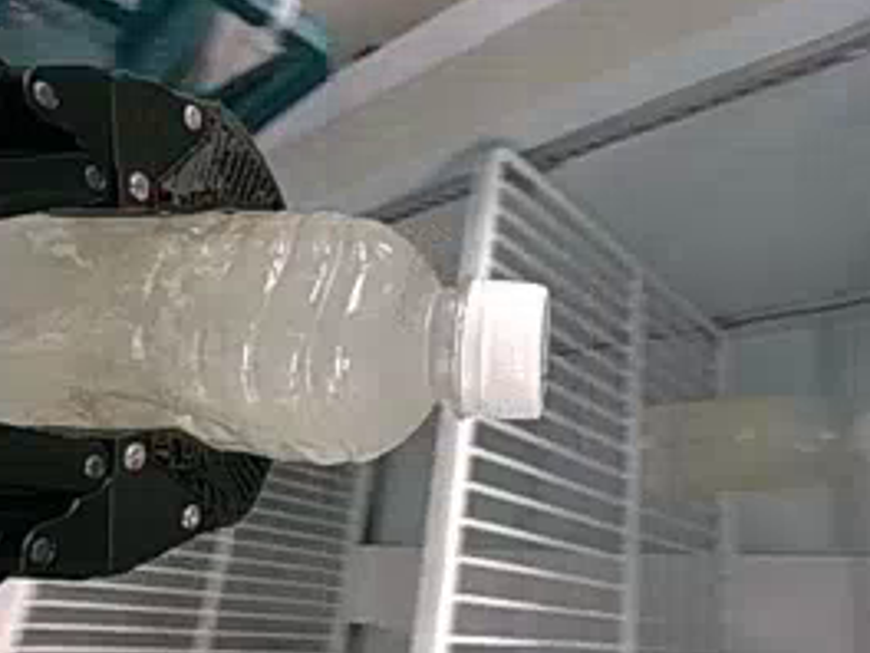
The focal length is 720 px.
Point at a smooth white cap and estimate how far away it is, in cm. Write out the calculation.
Pixel: (505, 328)
Opposite edges: (500, 417), (506, 282)
Span in the image = sqrt((506 - 500)^2 + (417 - 282)^2) = 135 px
Actual span: about 2.9 cm
Distance = focal length * actual span / span in the image = 720 * 2.9 / 135 = 15.5 cm
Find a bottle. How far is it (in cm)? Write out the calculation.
Pixel: (261, 328)
Opposite edges: (229, 216), (229, 450)
Span in the image = 450 - 216 = 234 px
Actual span: about 4.9 cm
Distance = focal length * actual span / span in the image = 720 * 4.9 / 234 = 15.1 cm
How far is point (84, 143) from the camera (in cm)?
12.4
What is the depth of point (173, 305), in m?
0.142
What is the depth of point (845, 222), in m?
0.463
